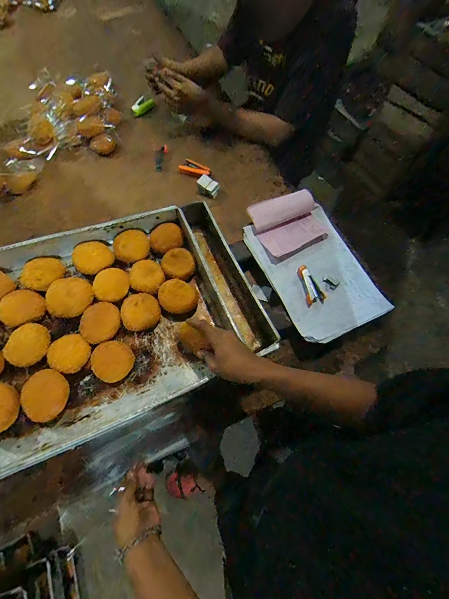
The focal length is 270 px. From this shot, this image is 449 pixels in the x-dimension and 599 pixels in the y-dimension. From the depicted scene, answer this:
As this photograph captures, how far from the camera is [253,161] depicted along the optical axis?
808mm

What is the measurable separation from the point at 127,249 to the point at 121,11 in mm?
1182

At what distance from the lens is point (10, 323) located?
518mm

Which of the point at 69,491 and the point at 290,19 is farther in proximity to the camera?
the point at 290,19

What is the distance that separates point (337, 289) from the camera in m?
0.606

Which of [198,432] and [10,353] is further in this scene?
[198,432]

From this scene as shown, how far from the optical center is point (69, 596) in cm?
92.9

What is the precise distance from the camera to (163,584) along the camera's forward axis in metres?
0.344

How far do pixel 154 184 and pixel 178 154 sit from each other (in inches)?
5.45

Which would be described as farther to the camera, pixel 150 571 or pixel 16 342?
pixel 16 342

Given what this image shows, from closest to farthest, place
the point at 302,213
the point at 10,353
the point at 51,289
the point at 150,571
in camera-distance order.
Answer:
1. the point at 150,571
2. the point at 10,353
3. the point at 51,289
4. the point at 302,213

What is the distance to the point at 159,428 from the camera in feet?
1.789

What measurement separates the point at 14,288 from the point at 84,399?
0.915 ft

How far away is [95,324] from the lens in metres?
0.511

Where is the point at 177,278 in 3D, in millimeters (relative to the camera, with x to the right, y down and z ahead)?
(-102, -46, 576)

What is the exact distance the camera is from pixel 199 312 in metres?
0.575

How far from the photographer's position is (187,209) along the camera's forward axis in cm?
63.0

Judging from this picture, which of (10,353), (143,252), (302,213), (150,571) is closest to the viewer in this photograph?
(150,571)

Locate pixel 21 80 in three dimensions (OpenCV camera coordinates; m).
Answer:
(-0.761, -0.821, 1.000)

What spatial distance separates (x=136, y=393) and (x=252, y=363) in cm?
23.5

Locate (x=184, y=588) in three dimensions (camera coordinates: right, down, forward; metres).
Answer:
(-0.052, 0.377, 0.347)

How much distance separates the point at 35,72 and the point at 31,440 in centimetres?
129.4

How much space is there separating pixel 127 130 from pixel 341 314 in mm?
829
